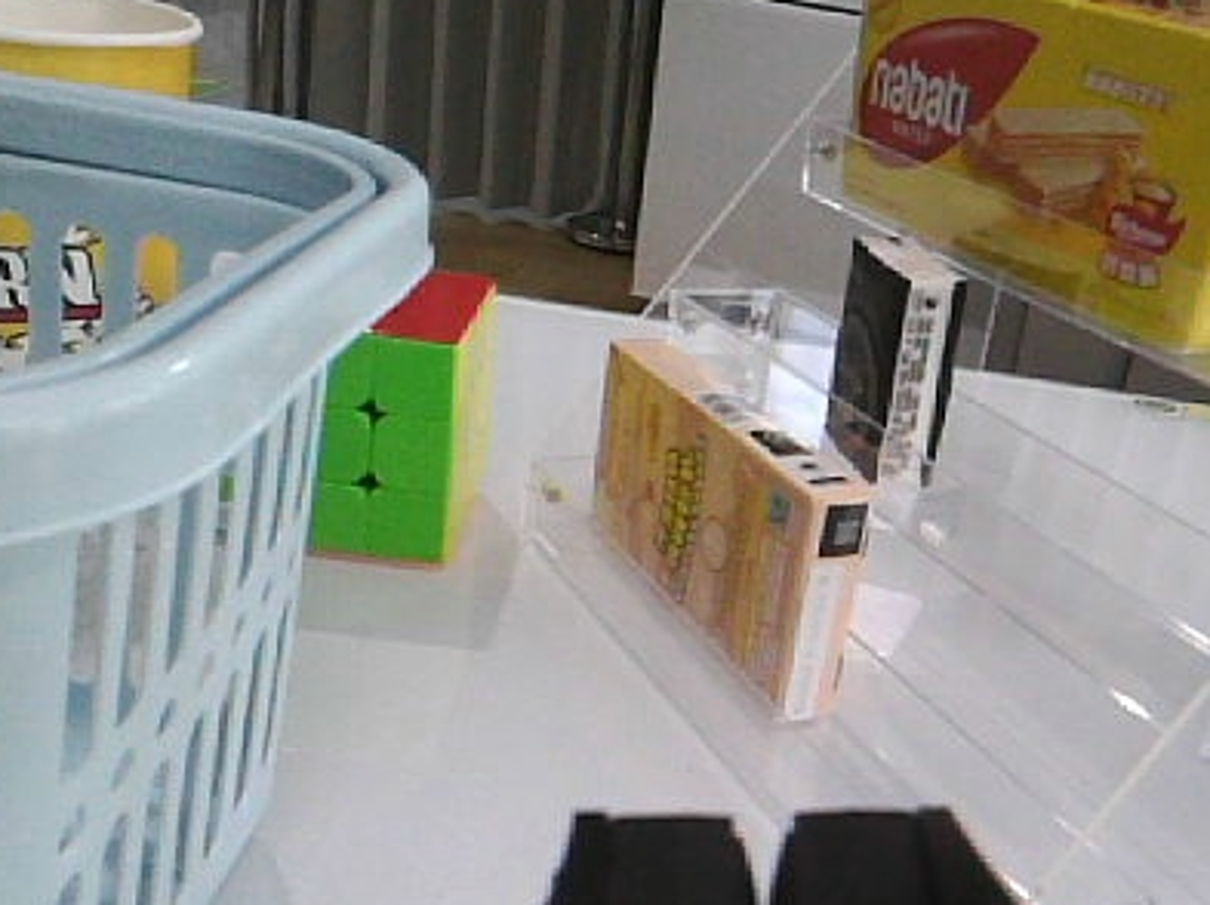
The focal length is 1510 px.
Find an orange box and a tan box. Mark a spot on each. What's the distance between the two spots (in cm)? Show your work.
Orange box: at (1109, 152), depth ≈ 47.3 cm
Tan box: at (740, 521), depth ≈ 51.1 cm
Gap in the image plane ≈ 16.2 cm
Depth gap = 51.1 − 47.3 = 3.8 cm
Distance = √(gap in the image plane² + depth gap²) = √(16.2² + 3.8²) = 16.6 cm
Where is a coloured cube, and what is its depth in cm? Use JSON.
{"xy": [407, 420], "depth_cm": 55.4}
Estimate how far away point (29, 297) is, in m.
0.393
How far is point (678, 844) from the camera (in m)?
0.107
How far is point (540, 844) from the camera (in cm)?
43.7
